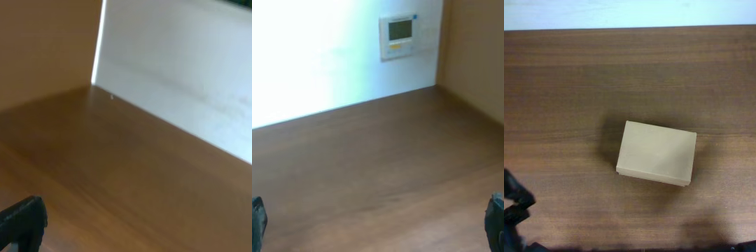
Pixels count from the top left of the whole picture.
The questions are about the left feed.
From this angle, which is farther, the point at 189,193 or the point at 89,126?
the point at 89,126

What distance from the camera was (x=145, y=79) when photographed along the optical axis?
2.491 ft

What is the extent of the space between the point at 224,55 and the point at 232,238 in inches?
18.01

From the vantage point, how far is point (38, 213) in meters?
0.097

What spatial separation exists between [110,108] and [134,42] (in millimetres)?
225

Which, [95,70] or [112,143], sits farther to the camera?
[95,70]

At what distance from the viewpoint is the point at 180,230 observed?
0.409 meters

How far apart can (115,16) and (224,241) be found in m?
0.697

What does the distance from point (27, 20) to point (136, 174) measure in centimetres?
43.3

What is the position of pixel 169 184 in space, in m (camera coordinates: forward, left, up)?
(0.507, -0.099, -0.133)

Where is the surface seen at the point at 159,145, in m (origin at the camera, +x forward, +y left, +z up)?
(0.628, -0.095, -0.054)

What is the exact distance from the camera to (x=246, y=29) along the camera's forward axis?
1.791 feet

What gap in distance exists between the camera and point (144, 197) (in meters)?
0.462

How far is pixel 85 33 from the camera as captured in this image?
72.7 centimetres

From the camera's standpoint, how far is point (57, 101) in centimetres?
70.6

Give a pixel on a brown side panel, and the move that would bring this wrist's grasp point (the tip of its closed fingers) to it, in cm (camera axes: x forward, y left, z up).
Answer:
(12, 48), offset (46.7, 27.1, 21.1)

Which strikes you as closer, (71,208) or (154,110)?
(71,208)

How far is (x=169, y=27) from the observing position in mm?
654
